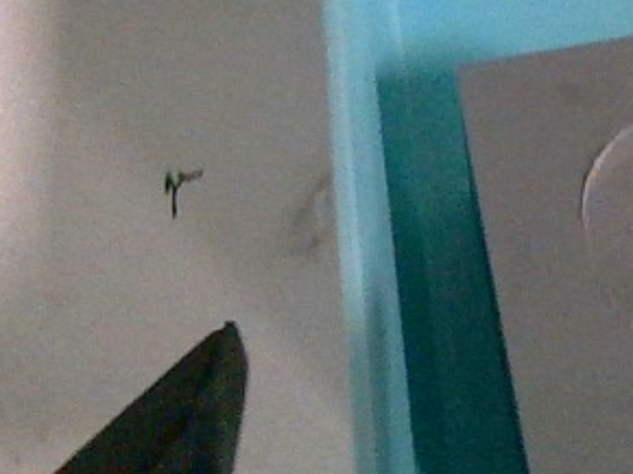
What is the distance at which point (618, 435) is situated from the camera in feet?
0.50

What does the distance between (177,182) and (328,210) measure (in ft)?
0.16

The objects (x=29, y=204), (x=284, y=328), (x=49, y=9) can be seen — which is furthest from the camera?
(x=49, y=9)

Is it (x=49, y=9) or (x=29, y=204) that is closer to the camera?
(x=29, y=204)

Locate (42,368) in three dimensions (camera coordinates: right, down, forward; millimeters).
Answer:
(-77, 37, 269)

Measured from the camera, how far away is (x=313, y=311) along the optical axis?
25.9 centimetres

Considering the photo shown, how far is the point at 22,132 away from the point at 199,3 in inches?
2.78

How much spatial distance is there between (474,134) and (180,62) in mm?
144

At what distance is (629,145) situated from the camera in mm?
173

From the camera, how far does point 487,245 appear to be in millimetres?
171

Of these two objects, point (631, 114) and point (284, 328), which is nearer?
point (631, 114)

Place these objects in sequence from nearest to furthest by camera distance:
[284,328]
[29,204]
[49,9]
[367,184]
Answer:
[367,184] < [284,328] < [29,204] < [49,9]

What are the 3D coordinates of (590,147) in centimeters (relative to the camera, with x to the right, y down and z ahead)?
(5.6, -1.8, 17.1)

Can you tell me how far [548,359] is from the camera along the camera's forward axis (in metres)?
0.16

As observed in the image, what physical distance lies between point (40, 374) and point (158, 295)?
0.128 feet

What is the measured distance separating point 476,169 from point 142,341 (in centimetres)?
12.9

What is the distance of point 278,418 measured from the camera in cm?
25.1

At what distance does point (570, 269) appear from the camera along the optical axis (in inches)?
6.55

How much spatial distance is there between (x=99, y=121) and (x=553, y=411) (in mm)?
189

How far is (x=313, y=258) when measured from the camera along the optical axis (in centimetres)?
26.3

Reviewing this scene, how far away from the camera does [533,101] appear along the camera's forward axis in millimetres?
177

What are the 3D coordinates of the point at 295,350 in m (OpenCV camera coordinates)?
(-0.005, 0.032, 0.256)
